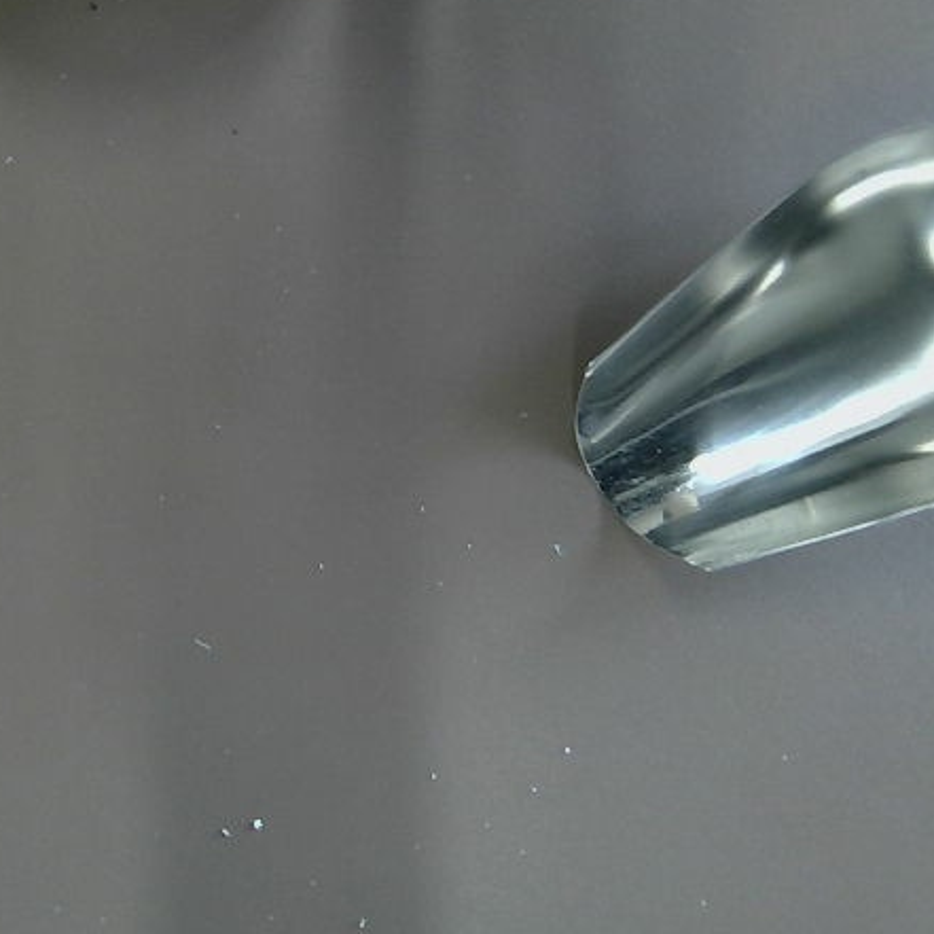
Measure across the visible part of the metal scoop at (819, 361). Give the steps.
True span ≈ 9.4 cm
Opposite edges: (774, 209), (868, 523)
Apparent span = √((868 − 774)² + (523 − 209)²) = 328 px
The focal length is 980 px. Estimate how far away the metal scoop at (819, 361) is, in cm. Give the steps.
Depth = focal length × true span ÷ apparent span = 980 × 9.4 ÷ 328 = 28.1 cm
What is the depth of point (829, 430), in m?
0.279
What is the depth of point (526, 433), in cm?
31.2
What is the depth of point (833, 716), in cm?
30.1
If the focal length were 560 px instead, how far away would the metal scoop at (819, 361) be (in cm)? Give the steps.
Depth = focal length × true span ÷ apparent span = 560 × 9.4 ÷ 328 = 16.0 cm
